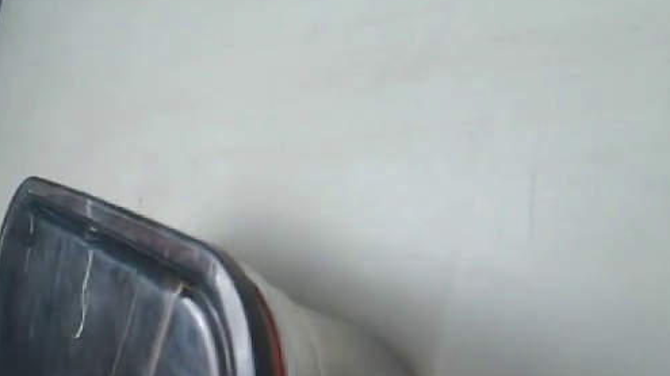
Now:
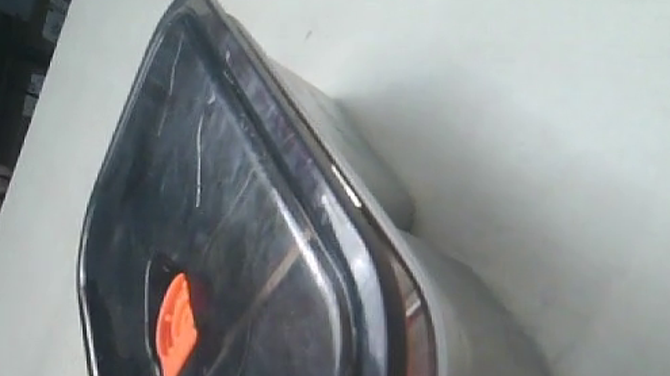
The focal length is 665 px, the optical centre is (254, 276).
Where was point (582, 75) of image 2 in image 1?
[328, 225]
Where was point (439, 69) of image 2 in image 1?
[237, 225]
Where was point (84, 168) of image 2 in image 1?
out of view
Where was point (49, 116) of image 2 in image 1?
out of view
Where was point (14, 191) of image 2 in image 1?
out of view
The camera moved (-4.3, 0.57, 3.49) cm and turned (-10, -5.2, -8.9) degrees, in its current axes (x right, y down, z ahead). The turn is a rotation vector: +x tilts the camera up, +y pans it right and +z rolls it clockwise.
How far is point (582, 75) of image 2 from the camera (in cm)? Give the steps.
Same point in image 1: (328, 225)
Lens distortion: small
Without the rotation = (328, 225) rotated by (10, 5.2, 8.9) degrees = (409, 122)
Disparity in x = 409 - 582 = -173 px
Pixels from centre = 409 - 254 = 155 px
Depth = (focal length * move right - pixels from centre * move ahead) / disparity = (665 * (-4.3) - 155 * 3.49) / (-173) = (-2859.5 - 540.95) / (-173) = -3400.45 / (-173) = 19.7 cm
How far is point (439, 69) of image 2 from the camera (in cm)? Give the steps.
Same point in image 1: (237, 225)
Lens distortion: small
Without the rotation = (237, 225) rotated by (10, 5.2, 8.9) degrees = (315, 108)
Disparity in x = 315 - 439 = -124 px
Pixels from centre = 315 - 254 = 61 px
Depth = (focal length * move right - pixels from centre * move ahead) / disparity = (665 * (-4.3) - 61 * 3.49) / (-124) = (-2859.5 - 212.89) / (-124) = -3072.39 / (-124) = 24.8 cm
